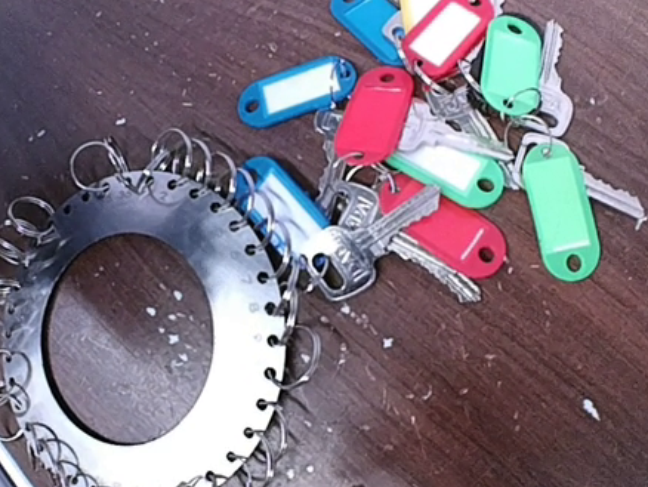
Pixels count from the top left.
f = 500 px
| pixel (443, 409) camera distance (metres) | 0.160 |
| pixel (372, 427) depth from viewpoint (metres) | 0.163 |
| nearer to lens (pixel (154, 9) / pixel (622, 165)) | pixel (622, 165) |
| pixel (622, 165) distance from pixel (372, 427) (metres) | 0.132 |
